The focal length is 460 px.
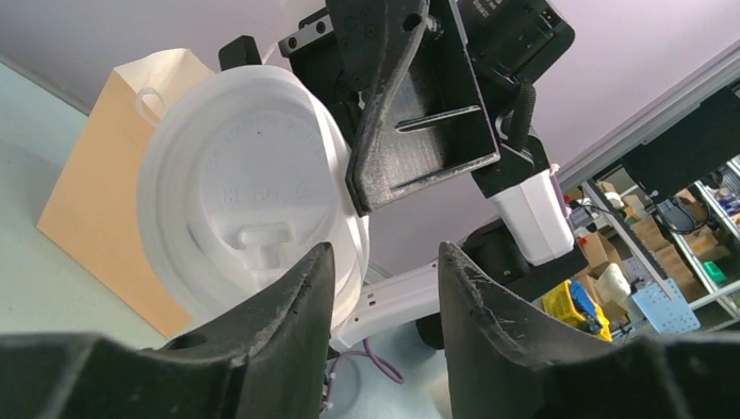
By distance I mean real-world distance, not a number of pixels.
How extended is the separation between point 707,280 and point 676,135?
3.43 meters

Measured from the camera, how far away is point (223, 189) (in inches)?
6.75

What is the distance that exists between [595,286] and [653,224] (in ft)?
3.29

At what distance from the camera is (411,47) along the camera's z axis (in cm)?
17.0

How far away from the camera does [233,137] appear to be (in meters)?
0.17

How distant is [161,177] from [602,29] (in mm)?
666

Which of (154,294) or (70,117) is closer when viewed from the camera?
(154,294)

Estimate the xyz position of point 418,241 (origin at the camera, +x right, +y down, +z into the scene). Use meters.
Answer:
(0.100, 0.065, 0.923)

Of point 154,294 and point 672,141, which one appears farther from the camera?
point 672,141

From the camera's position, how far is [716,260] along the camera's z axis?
11.687 ft

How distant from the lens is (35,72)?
0.69 metres

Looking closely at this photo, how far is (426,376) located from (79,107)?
74.4 cm

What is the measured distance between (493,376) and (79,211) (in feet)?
1.91

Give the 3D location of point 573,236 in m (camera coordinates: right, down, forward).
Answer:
(0.219, 0.029, 0.481)

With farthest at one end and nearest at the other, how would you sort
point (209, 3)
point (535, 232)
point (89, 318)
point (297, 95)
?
1. point (209, 3)
2. point (89, 318)
3. point (535, 232)
4. point (297, 95)

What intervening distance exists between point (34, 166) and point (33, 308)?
20.0 centimetres

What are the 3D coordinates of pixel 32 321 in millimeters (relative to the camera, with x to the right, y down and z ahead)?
(-363, 121, 509)

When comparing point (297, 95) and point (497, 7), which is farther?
point (497, 7)

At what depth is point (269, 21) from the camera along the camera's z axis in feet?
2.17

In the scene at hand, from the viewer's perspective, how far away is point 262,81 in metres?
0.15

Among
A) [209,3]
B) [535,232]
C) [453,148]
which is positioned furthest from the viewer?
[209,3]

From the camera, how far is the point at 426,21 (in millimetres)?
178

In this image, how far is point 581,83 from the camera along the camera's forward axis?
0.69 m
